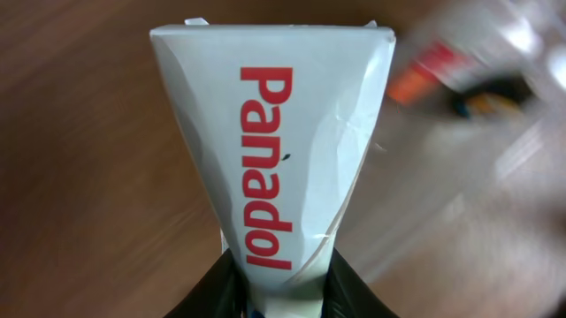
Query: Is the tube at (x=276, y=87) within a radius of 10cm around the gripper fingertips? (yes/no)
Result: yes
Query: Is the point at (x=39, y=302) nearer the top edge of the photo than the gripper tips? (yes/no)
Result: no
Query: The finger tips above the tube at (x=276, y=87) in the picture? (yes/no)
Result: no
